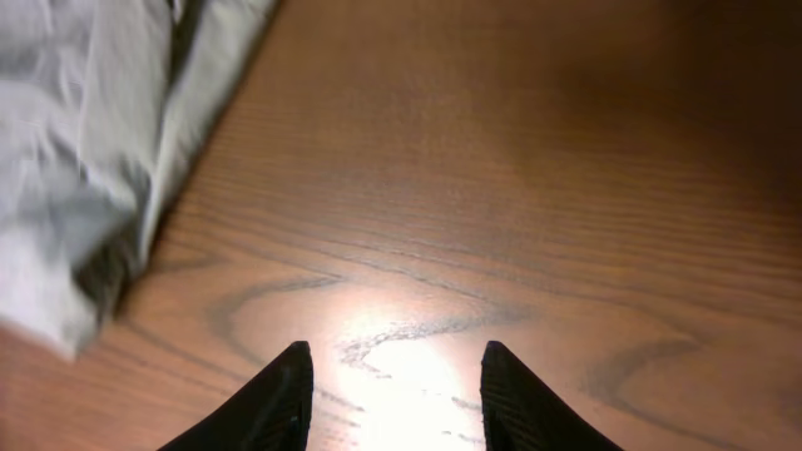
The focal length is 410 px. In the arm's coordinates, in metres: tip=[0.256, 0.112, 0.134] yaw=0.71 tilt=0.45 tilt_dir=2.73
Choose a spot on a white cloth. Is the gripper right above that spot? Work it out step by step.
White cloth: pixel (120, 68)
Going straight down, the gripper lands at: (450, 278)
Offset right in the image ~ -0.221 m
Offset up in the image ~ 0.134 m
Image right, in the arm's axes = (cos(yaw), sin(yaw)) = (cos(0.71), sin(0.71)) = (0.758, 0.652)
Image up, in the arm's axes = (-sin(yaw), cos(yaw)) = (-0.652, 0.758)
Move = offset right * image right + offset up * image up = -0.221 * (0.758, 0.652) + 0.134 * (-0.652, 0.758) = (-0.255, -0.043) m
New position = tip + move = (0.256, 0.112) + (-0.255, -0.043) = (0.001, 0.069) m
Distance to move = sqrt((-0.255)**2 + (-0.043)**2) = 0.259 m
Lined up (within 0.02 m)? 0.259 >= 0.02, so no
